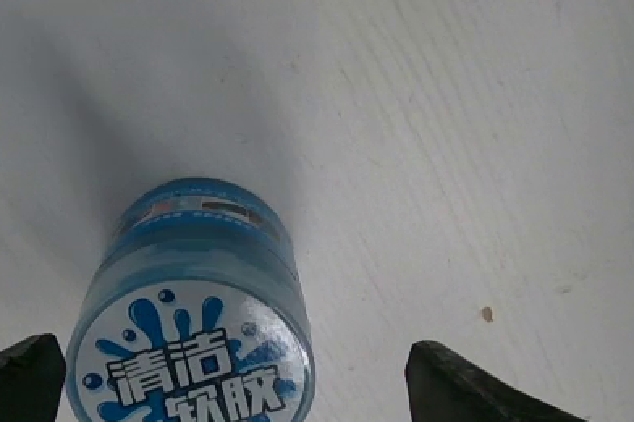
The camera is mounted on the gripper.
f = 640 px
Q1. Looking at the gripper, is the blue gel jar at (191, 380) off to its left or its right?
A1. Confirmed: left.

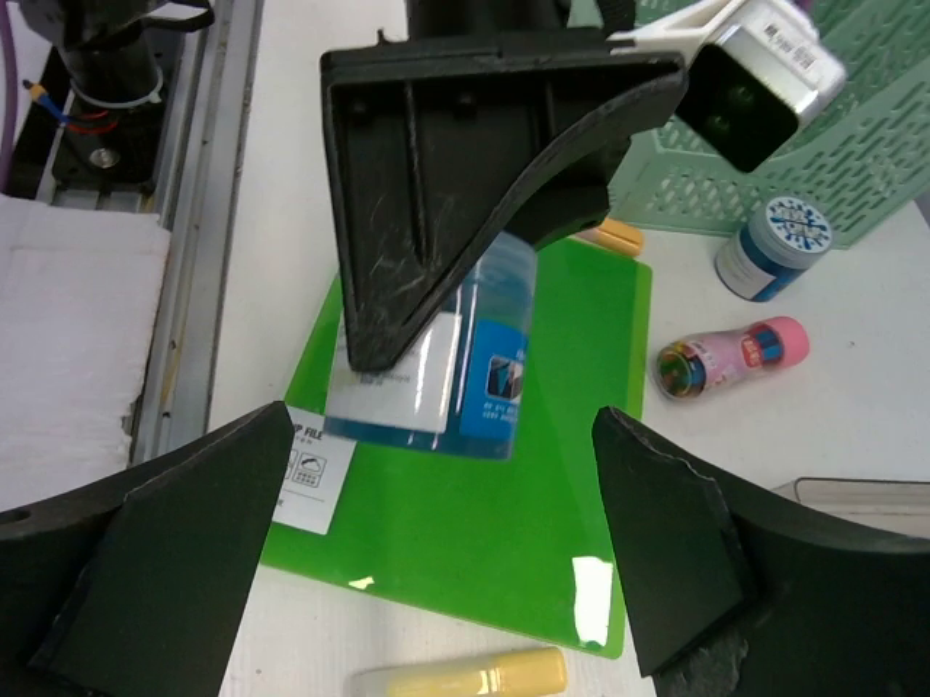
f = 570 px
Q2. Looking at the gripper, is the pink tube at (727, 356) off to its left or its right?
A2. Confirmed: right.

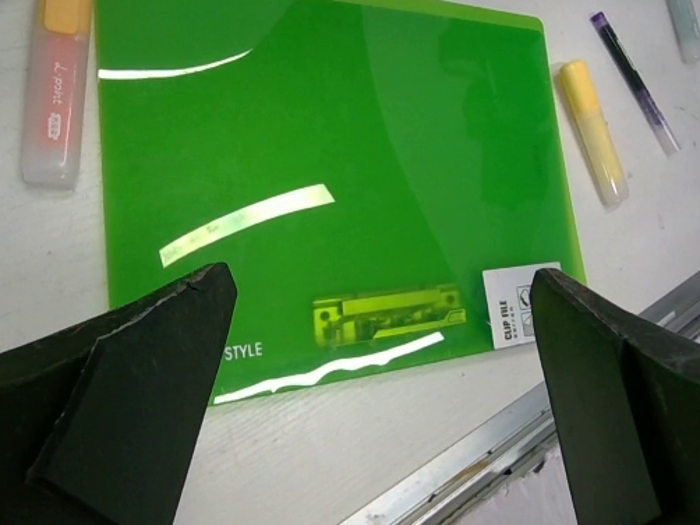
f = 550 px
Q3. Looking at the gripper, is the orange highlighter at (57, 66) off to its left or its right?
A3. Confirmed: left.

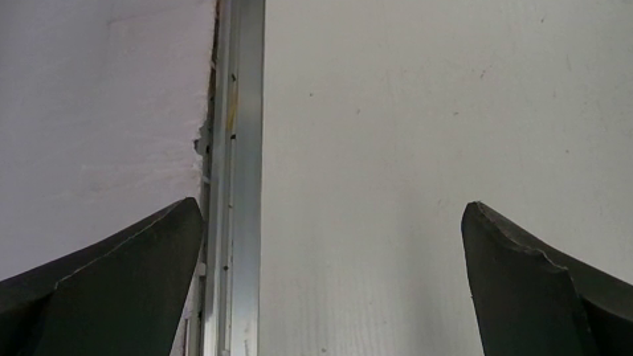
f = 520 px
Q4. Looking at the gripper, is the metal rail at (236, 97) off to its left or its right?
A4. Confirmed: left.

